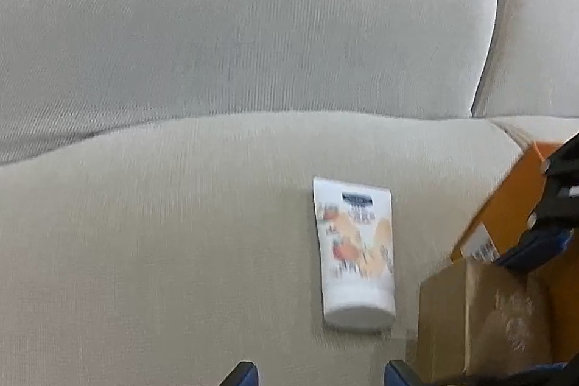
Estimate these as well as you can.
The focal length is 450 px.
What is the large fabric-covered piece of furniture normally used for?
Sitting on
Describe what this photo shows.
A white squeeze tube with a dark label and a peach-coloured design stands or lies on a pale, fabric-covered sofa. On the right are a brown box and an open orange container, with dark mechanical parts beside them. Two dark gripper tips show at the bottom edge.
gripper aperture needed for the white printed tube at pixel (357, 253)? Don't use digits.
Four centimetres
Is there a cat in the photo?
No, there is no cat in the photo.
